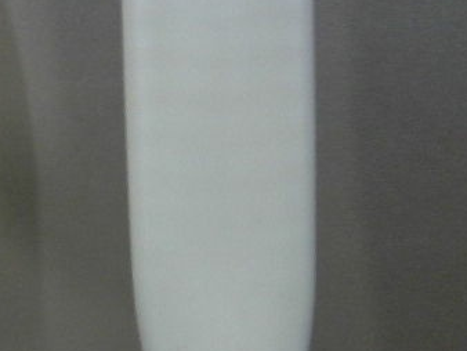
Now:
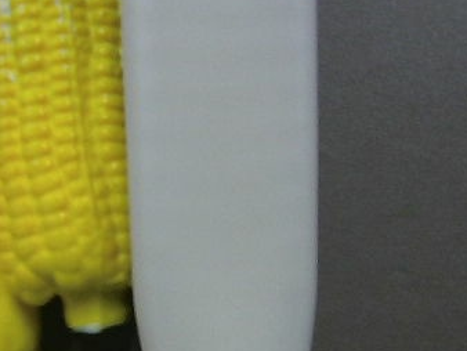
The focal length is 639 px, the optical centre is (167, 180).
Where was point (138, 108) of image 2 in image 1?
moved
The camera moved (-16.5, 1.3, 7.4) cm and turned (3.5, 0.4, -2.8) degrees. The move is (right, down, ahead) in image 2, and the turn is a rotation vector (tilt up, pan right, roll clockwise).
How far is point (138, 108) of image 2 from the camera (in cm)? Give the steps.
Same point in image 1: it moved, so can't triangulate
Depth ≈ 12.5 cm
